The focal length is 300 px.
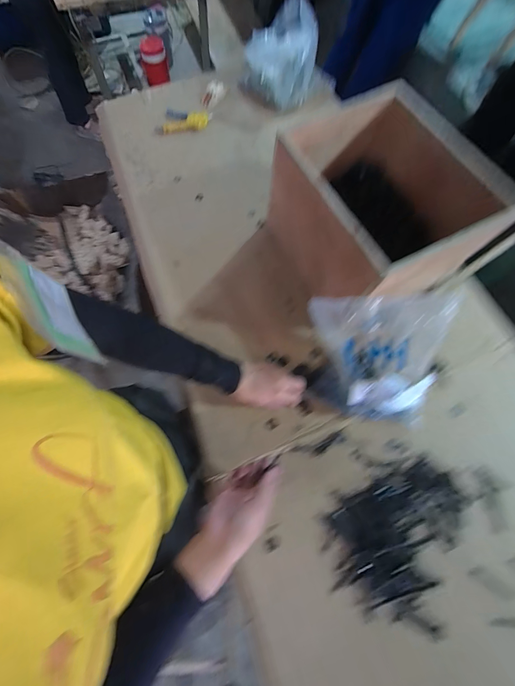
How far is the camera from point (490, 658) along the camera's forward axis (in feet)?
1.698

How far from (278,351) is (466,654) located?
1.731 ft

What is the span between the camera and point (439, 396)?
0.644m

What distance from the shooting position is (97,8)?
39.05 inches

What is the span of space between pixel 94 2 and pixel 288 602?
1.891 m

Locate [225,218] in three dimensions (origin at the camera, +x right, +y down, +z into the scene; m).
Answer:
(-0.085, -0.321, 0.726)

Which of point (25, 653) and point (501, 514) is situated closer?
point (25, 653)

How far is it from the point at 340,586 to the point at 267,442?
0.784 feet

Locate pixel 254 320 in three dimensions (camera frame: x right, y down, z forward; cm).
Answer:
(-1.1, -5.7, 65.2)

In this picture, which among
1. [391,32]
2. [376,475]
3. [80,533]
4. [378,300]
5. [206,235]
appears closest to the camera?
[80,533]

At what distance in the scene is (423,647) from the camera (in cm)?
52.0

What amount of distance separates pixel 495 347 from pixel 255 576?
631mm

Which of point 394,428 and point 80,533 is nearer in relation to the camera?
point 80,533

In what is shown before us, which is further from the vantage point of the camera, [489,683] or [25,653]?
[489,683]

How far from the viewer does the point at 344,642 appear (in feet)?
1.705

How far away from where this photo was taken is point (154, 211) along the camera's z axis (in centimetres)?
73.5

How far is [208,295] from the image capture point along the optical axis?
2.167 feet

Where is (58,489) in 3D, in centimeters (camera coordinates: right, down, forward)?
(-13.1, 9.3, 19.5)

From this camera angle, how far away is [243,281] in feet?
2.223

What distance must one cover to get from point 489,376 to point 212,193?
0.731 meters

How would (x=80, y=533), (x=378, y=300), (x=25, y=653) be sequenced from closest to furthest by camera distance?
(x=25, y=653), (x=80, y=533), (x=378, y=300)

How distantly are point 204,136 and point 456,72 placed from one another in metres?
1.047

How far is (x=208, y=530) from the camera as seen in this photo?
41.1 centimetres
